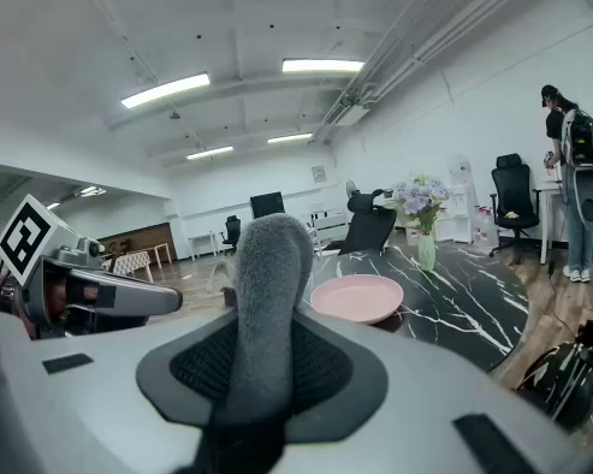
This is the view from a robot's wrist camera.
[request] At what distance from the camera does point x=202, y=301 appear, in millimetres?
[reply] Depth: 2376 mm.
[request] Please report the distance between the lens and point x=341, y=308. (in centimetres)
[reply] 49.1 cm or so.
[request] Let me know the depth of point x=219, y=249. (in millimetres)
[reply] 5424 mm or so.
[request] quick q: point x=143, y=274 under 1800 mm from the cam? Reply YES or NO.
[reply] NO.
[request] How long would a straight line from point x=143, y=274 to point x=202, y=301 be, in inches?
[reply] 118.5 in or so.
